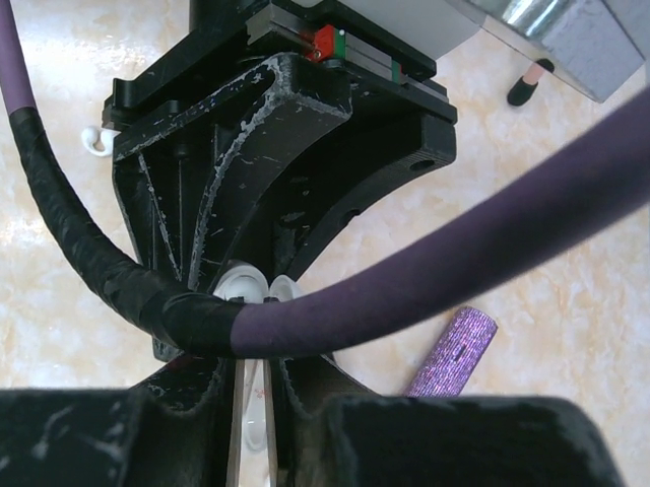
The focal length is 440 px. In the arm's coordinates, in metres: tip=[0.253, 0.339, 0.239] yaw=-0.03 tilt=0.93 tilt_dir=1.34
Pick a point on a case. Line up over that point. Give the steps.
Case: at (242, 280)
Where the gripper would land: (190, 279)
Offset right in the picture ≈ -0.002 m
Offset up in the picture ≈ 0.009 m
Picture right, in the arm's axes = (cos(yaw), sin(yaw)) = (cos(-0.03), sin(-0.03)) = (1.000, -0.030)
Picture up, in the arm's axes = (-sin(yaw), cos(yaw)) = (0.030, 1.000)
Move = offset right × picture right + offset up × picture up = -0.002 × (1.000, -0.030) + 0.009 × (0.030, 1.000) = (-0.002, 0.009) m
New position = tip + move = (0.253, 0.339) + (-0.002, 0.009) = (0.251, 0.348) m
Distance to move = √((-0.002)² + 0.009²) = 0.009 m
Lined up before the move (within 0.02 m)? 0.009 < 0.02, so yes
